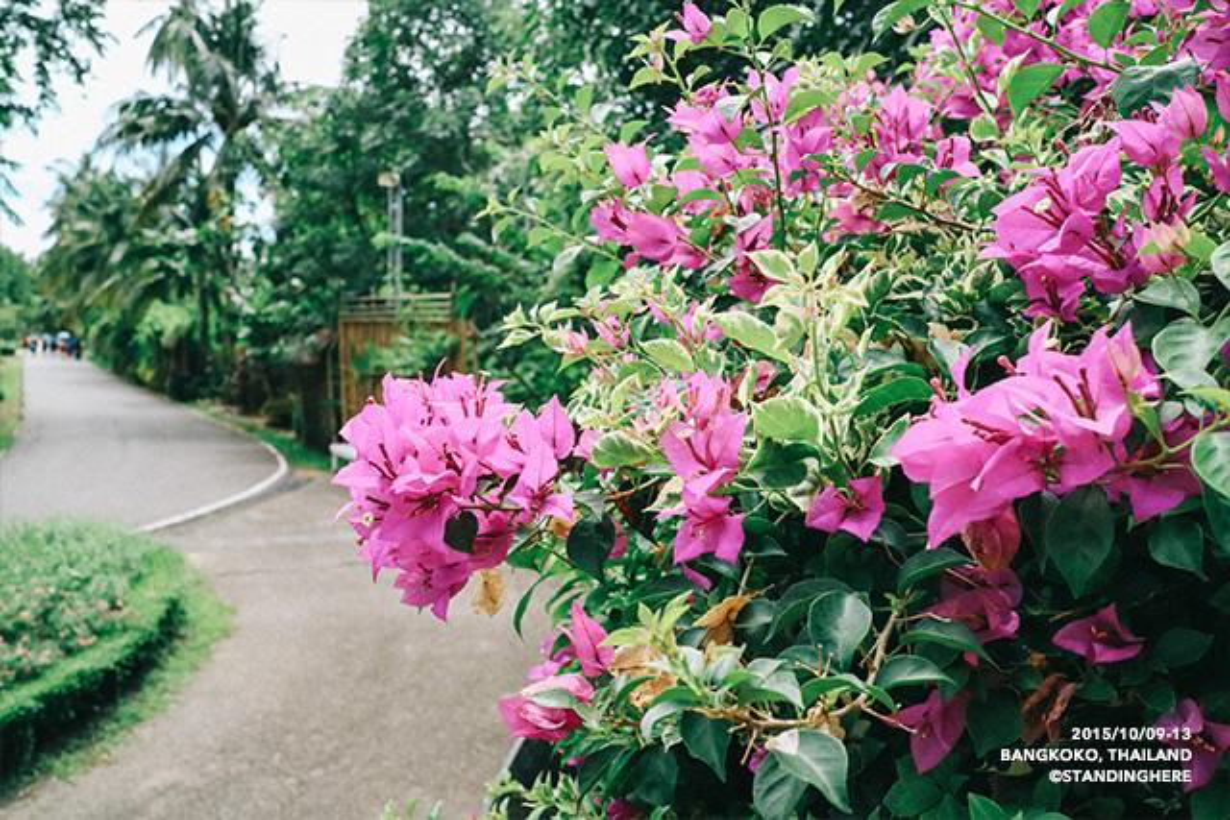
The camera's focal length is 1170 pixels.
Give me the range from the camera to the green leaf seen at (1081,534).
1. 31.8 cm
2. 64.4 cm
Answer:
2
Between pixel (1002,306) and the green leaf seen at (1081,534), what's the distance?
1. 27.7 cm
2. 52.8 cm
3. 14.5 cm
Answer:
3
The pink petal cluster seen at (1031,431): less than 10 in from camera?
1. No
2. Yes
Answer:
1
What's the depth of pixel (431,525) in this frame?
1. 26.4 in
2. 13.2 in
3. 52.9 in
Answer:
1
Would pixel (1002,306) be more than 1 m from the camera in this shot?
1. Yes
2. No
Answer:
2
